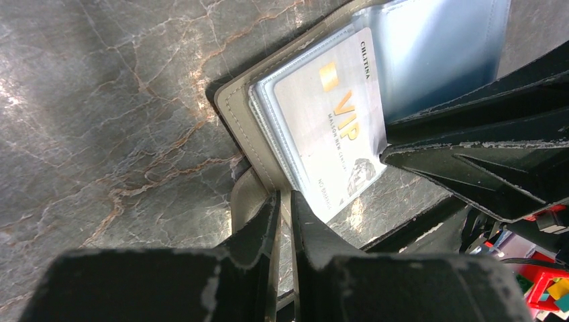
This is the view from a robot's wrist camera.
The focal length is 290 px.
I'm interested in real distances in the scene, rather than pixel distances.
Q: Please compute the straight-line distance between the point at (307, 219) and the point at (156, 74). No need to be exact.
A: My estimate is 0.07 m.
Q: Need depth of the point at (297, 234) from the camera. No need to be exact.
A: That's 0.09 m.
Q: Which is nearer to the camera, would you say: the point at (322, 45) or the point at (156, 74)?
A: Pretty sure it's the point at (156, 74).
